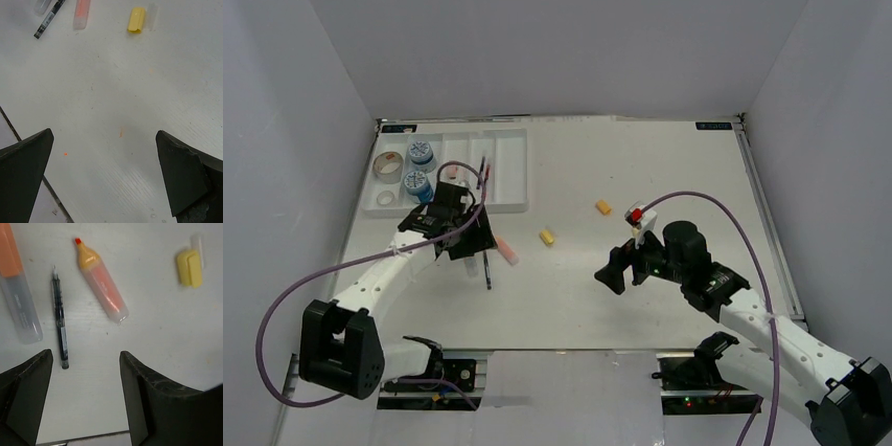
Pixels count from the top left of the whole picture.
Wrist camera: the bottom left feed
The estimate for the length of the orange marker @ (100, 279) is 10.6 cm.
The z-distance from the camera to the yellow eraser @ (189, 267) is 22.2 cm.
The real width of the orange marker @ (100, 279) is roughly 2.6 cm.
